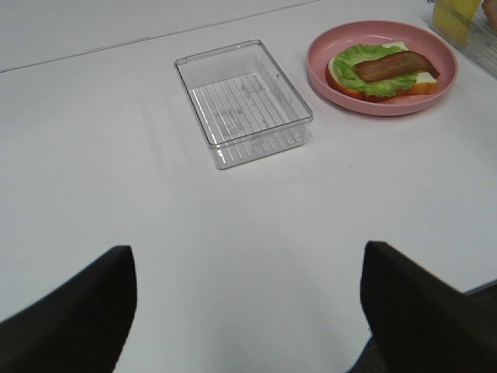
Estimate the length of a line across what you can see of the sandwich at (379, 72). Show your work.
Real size ≈ 15.1 cm
Opposite edges: (326, 76), (434, 68)
Size in the image = sqrt((434 - 326)^2 + (76 - 68)^2) = 108 px
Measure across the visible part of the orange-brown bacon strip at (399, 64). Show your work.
Real size ≈ 10.9 cm
Opposite edges: (352, 68), (430, 63)
Size in the image = sqrt((430 - 352)^2 + (68 - 63)^2) = 78 px
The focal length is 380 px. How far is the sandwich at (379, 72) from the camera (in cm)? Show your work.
Distance from the camera = focal length * real size / size in the image = 380 * 15.1 / 108 = 53.1 cm
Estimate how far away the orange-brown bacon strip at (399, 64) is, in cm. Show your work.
Distance from the camera = focal length * real size / size in the image = 380 * 10.9 / 78 = 53.1 cm
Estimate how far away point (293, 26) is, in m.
0.686
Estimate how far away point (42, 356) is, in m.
0.068
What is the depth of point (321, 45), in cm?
60.8
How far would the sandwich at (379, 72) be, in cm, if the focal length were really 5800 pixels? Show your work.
Distance from the camera = focal length * real size / size in the image = 5800 * 15.1 / 108 = 810.9 cm
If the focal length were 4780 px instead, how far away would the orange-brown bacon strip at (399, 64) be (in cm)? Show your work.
Distance from the camera = focal length * real size / size in the image = 4780 * 10.9 / 78 = 668.0 cm
